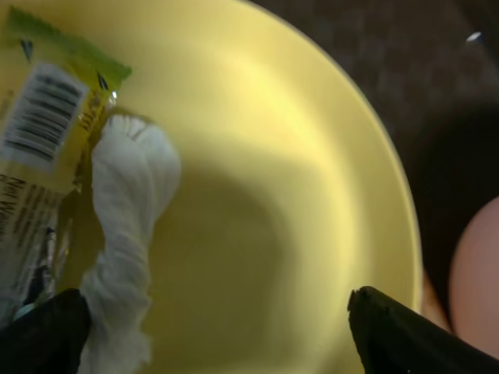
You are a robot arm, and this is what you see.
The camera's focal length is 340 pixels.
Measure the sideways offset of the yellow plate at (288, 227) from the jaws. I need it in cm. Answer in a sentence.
Relative to the jaws, the side-to-side position of the yellow plate at (288, 227) is 2.8 cm to the right.
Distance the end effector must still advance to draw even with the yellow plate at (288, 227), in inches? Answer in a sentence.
The forward offset of the yellow plate at (288, 227) from the gripper's fingertips along the gripper's axis is 1.5 in.
